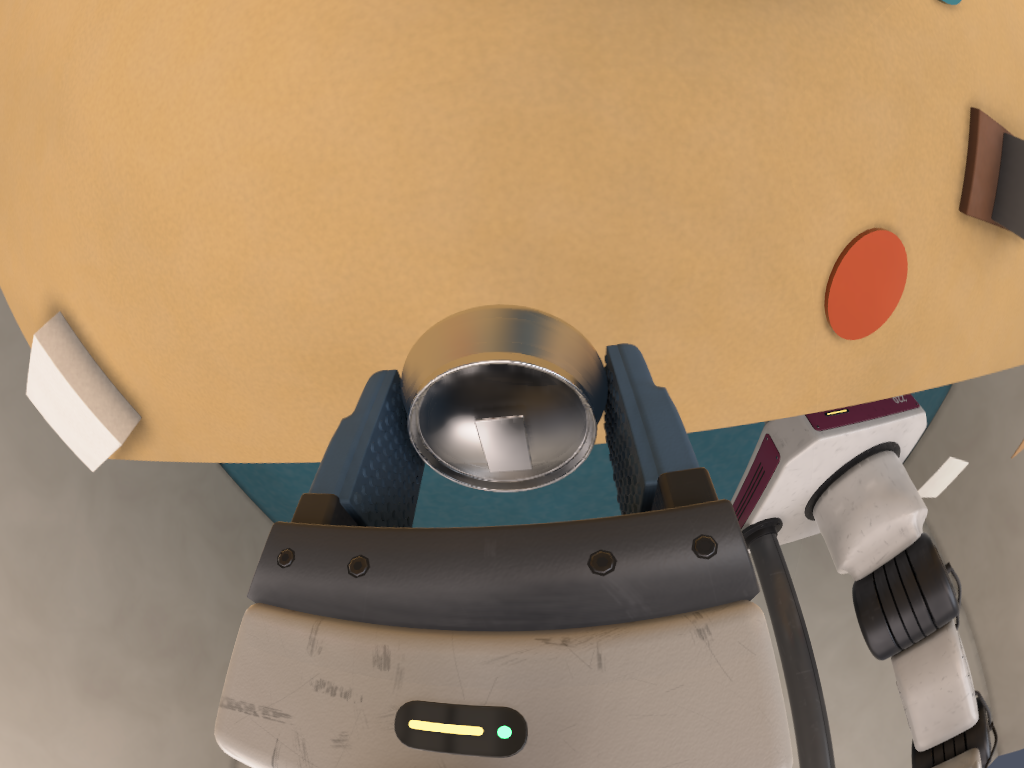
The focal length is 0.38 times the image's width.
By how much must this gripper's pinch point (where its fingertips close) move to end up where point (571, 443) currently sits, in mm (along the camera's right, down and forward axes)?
(20, 12, -16)

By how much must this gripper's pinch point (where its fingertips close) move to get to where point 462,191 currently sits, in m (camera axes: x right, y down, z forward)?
(-0.026, -0.112, 0.064)

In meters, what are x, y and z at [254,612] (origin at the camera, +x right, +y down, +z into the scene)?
(-0.049, 0.044, 0.053)

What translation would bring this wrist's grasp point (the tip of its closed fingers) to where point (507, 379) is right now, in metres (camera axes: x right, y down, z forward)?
(0.000, -0.007, -0.031)

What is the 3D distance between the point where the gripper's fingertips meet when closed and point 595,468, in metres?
1.462

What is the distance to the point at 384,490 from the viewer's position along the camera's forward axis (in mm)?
103

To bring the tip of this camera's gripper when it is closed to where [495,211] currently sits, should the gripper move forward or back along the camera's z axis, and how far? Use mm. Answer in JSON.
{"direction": "forward", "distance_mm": 72}

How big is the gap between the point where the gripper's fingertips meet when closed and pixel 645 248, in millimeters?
145

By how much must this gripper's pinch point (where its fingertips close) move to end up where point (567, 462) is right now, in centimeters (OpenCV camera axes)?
(1.9, 1.9, -1.0)

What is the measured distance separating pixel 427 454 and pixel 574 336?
0.057m

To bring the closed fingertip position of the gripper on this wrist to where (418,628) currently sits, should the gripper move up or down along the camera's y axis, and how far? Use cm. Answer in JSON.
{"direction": "down", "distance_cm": 3.4}

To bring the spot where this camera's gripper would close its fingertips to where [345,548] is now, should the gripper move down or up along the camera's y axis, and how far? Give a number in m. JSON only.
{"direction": "down", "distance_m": 0.026}

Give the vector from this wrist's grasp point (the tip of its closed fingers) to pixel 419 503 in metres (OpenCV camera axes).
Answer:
(-0.427, 0.548, 1.576)

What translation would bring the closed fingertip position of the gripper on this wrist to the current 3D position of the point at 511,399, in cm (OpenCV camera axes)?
(0.2, -0.2, -2.7)

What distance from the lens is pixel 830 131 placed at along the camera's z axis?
14.7cm

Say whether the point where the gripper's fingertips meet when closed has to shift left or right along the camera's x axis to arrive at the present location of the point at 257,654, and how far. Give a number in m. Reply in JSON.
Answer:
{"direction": "left", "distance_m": 0.044}

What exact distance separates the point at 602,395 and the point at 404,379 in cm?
5.9

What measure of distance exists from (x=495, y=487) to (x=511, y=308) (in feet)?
0.199

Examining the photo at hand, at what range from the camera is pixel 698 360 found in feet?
0.869

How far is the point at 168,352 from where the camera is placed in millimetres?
265
